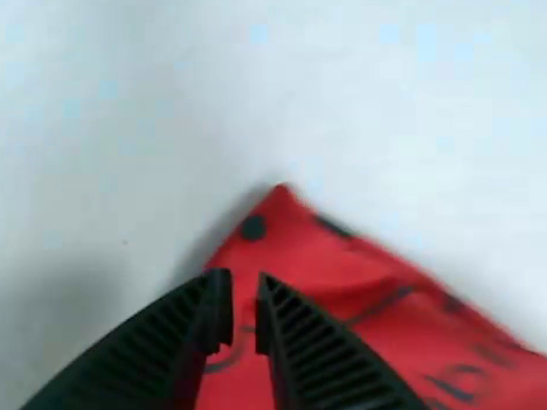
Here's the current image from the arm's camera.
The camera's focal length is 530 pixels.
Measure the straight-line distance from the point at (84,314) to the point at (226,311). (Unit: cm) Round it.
6
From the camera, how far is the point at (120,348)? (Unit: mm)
99
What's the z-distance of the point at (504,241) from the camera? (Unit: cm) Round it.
19
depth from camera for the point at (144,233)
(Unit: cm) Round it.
17
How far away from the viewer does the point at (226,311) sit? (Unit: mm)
127
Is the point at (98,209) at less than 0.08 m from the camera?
no
